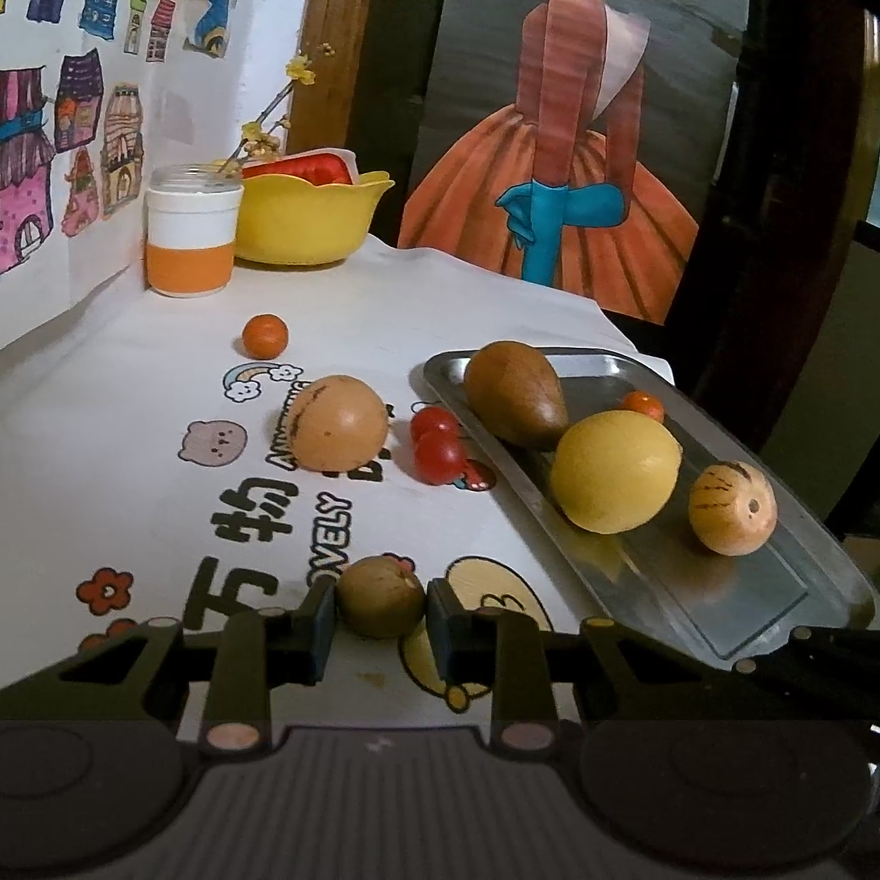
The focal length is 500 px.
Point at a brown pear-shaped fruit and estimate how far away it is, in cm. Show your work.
Location: (516, 394)
Opposite edges: (482, 424), (554, 370)
Apparent size = sqrt((554 - 482)**2 + (424 - 370)**2) = 90 px
Physical size ~ 5.0 cm
Depth = focal length * physical size / apparent size = 500 * 5.0 / 90 = 27.8 cm
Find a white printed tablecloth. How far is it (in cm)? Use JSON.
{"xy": [36, 488], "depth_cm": 18.7}
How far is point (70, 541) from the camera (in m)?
0.170
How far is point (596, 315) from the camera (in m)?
0.550
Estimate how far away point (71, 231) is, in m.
0.237
